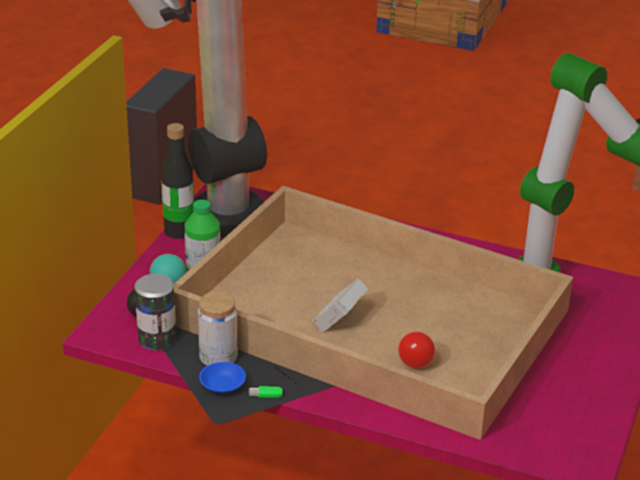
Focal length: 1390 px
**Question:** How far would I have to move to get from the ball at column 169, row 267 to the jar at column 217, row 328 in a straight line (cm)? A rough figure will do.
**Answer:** I get 24 centimeters.

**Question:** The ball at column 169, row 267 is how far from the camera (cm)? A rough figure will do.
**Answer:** It's 251 centimeters away.

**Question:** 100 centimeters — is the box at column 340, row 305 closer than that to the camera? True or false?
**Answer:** False.

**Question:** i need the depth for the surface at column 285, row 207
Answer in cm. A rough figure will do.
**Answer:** 272 centimeters from the camera.

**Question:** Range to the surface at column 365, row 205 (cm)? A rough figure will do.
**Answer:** 396 centimeters.

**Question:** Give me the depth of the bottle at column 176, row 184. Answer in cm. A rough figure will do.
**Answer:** Roughly 262 centimeters.

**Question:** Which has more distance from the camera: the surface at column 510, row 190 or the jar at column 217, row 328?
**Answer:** The surface at column 510, row 190 is more distant.

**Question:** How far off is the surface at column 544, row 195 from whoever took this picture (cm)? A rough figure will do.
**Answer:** Roughly 245 centimeters from the viewpoint.

